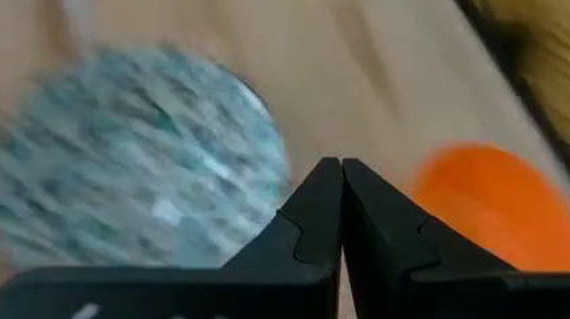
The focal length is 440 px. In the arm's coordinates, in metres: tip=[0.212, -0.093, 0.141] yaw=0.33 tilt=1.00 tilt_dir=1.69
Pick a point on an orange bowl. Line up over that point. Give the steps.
Orange bowl: pixel (483, 190)
Going straight down, the gripper lands at: (239, 301)
Offset right in the image ≈ 0.151 m
Offset up in the image ≈ 0.073 m
Image right, in the arm's axes = (cos(yaw), sin(yaw)) = (cos(0.33), sin(0.33)) = (0.946, 0.324)
Image up, in the arm's axes = (-sin(yaw), cos(yaw)) = (-0.324, 0.946)
Move = offset right × image right + offset up × image up = 0.151 × (0.946, 0.324) + 0.073 × (-0.324, 0.946) = (0.119, 0.118) m
Goal = tip + move = (0.212, -0.093) + (0.119, 0.118) = (0.331, 0.025) m
Distance to move = √(0.119² + 0.118²) = 0.168 m
Lined up before moving (within 0.02 m)? 0.168 ≥ 0.02, so no
